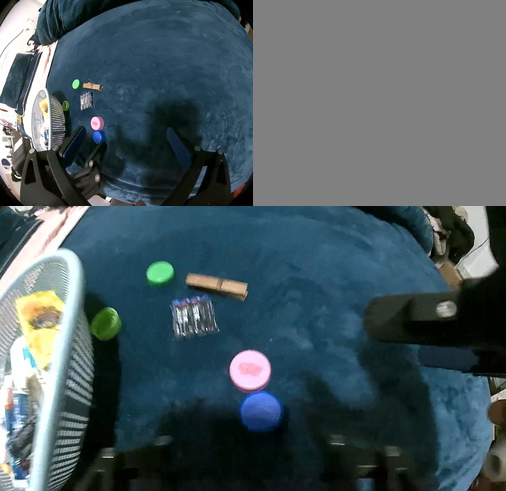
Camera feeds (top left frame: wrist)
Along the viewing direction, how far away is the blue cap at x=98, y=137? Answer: Approx. 19.0 cm
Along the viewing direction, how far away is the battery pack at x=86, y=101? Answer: Approx. 23.7 cm
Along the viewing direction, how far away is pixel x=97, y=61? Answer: Approx. 25.4 cm
